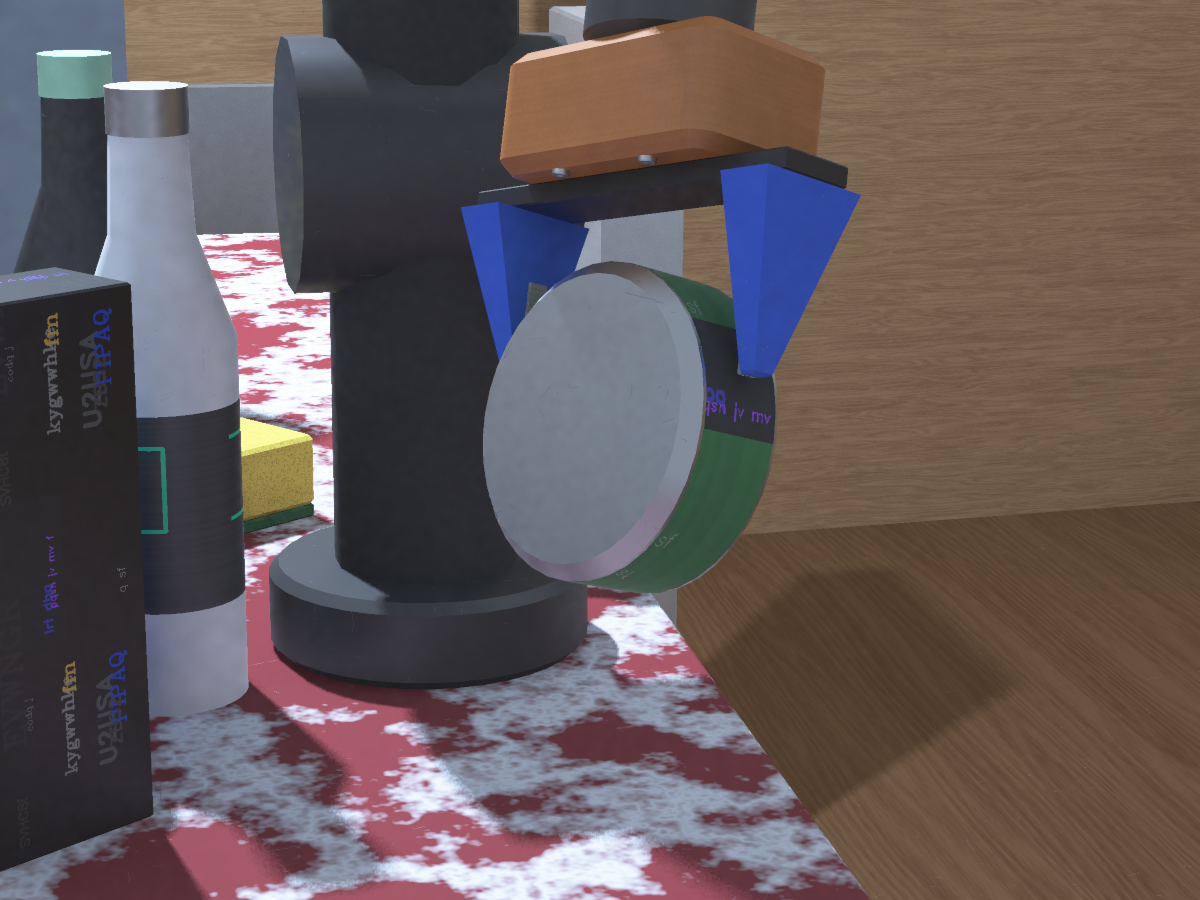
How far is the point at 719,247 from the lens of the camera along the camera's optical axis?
4013 millimetres

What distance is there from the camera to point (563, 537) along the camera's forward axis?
61.8cm

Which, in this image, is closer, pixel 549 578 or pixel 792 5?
pixel 549 578

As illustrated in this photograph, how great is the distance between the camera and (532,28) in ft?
12.582

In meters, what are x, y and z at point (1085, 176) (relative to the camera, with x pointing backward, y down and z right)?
(-4.165, -0.478, 0.849)

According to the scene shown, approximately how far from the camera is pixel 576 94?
0.632 meters

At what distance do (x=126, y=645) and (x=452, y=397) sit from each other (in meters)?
0.189

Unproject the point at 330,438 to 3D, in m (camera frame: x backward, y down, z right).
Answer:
(-1.296, -0.006, -0.147)

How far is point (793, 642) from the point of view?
360.6cm

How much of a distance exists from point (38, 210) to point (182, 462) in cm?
17.5

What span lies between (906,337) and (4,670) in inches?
137.40

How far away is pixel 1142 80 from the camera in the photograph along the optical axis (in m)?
4.149

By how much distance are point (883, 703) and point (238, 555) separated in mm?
2537

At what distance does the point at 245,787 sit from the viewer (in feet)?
2.705

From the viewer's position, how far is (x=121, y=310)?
0.753m

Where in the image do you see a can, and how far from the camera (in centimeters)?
(627,431), 60.6 centimeters

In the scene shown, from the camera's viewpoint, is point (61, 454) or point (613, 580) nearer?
point (613, 580)

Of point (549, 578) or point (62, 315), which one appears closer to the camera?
point (62, 315)
